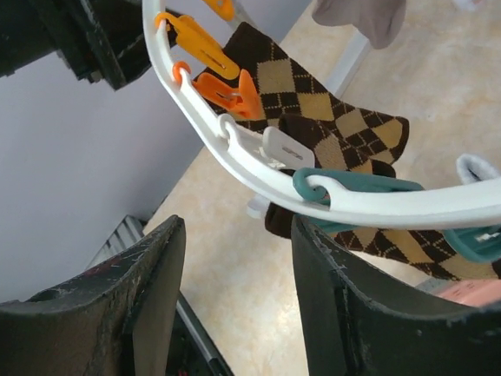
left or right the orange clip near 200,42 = Left.
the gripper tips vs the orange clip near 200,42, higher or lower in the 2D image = Lower.
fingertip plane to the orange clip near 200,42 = 15.1 centimetres.
